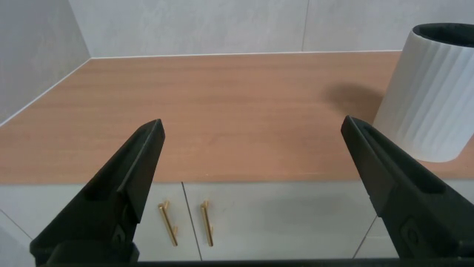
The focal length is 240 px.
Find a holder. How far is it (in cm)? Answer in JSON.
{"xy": [438, 96], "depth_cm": 37.0}
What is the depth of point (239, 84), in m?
0.702
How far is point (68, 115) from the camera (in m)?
0.600
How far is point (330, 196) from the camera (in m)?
0.472
